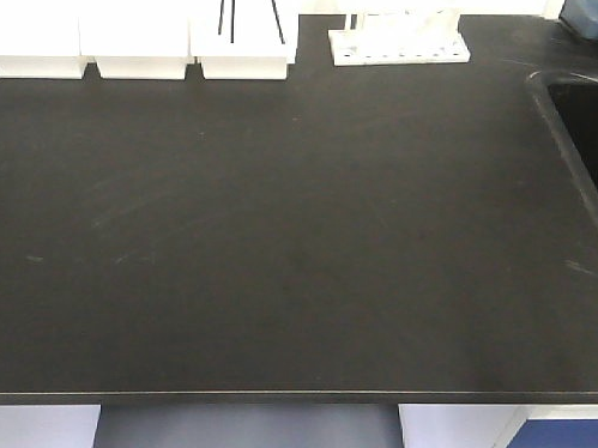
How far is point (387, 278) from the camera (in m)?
0.65
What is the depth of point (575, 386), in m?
0.58
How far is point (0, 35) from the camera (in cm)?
91.8
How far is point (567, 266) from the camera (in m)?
0.68
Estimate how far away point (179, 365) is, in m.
0.60
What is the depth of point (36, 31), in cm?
100.2
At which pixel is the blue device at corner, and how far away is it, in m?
(592, 13), 0.971 m
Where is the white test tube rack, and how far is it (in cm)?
(385, 26), 94.1 cm
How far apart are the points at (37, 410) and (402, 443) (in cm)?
78.8
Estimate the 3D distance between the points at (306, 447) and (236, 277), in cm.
78.9
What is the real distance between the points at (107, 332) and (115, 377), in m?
0.06
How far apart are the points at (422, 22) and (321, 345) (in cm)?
60.5
